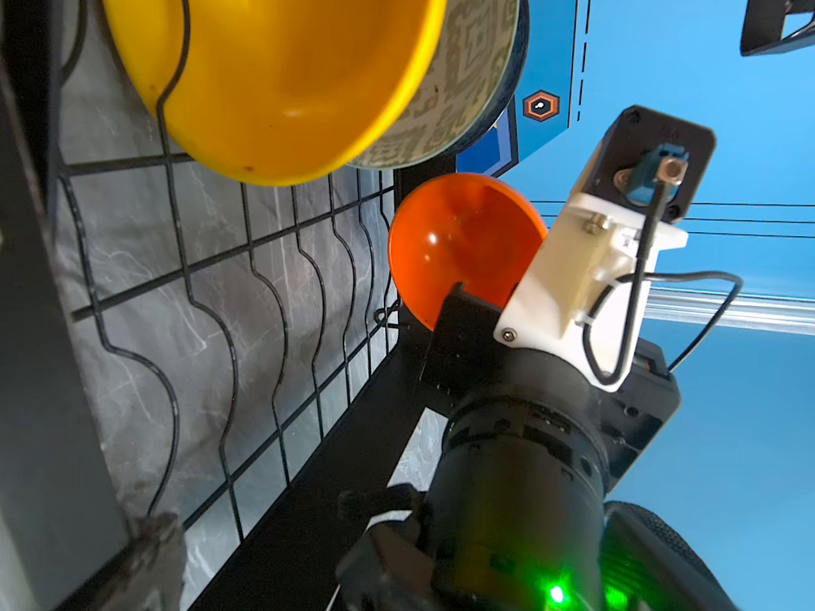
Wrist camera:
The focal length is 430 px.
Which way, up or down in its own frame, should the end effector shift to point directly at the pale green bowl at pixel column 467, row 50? Go up.
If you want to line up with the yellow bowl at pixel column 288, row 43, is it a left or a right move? Left, judging by the image.
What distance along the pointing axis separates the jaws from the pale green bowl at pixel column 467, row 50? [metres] Roughly 0.152 metres ahead of the tips.
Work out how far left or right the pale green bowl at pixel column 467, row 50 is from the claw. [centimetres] Around 3.4 centimetres to the right.
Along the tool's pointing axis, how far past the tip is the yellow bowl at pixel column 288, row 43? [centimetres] The yellow bowl at pixel column 288, row 43 is 10.0 centimetres ahead.
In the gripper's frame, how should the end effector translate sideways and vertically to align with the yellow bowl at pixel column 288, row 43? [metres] Move the gripper 0.033 metres to the left and 0.093 metres up.
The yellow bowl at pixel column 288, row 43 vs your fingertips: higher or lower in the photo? The yellow bowl at pixel column 288, row 43 is higher in the photo.
